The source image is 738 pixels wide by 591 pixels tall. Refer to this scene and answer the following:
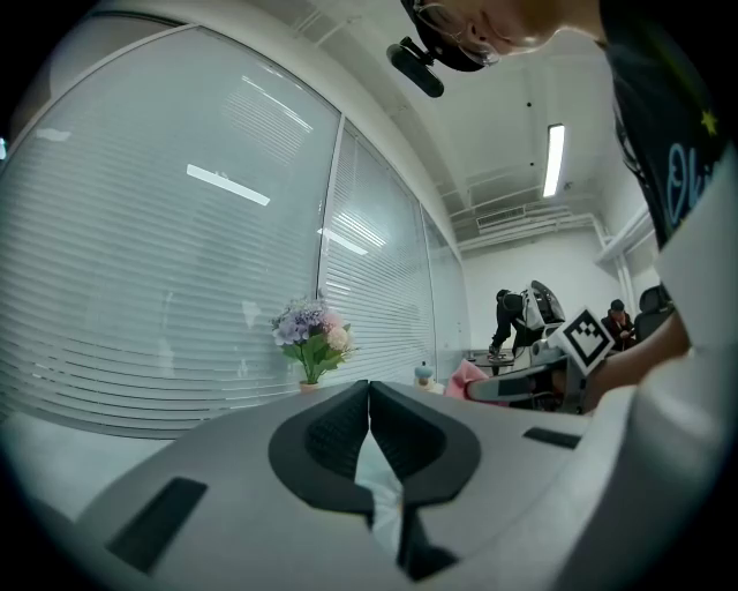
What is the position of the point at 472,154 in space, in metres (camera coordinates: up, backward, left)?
(2.034, -1.870, -1.504)

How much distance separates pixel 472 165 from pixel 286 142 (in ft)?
9.219

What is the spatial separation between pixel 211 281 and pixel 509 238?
389.1cm

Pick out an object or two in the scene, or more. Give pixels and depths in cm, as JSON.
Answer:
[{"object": "cloth", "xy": [465, 379], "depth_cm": 20.3}]

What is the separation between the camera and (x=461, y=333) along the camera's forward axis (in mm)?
2237

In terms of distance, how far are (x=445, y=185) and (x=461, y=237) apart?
1117 mm

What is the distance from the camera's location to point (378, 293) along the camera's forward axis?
2.680ft

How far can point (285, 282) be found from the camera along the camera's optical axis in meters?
0.469

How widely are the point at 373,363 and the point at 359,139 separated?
1390 millimetres

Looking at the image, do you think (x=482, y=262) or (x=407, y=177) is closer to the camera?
(x=407, y=177)

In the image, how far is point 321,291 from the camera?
540mm

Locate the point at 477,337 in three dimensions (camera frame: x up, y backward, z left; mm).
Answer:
(-763, -2755, -1964)

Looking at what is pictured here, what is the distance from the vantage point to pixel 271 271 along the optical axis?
0.439 metres

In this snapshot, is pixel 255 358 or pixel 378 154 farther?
pixel 378 154

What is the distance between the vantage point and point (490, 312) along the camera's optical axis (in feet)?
8.994

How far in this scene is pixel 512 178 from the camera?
2029 millimetres

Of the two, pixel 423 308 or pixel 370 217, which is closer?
pixel 370 217

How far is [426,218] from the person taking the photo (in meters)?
1.753
